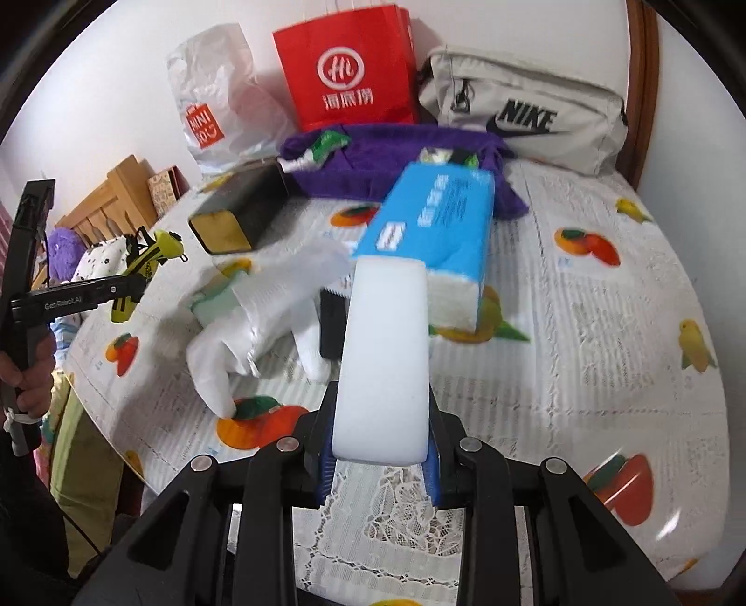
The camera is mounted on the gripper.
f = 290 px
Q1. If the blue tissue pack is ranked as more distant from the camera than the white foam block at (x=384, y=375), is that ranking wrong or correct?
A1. Correct

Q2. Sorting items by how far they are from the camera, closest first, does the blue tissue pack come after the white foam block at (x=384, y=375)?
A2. Yes

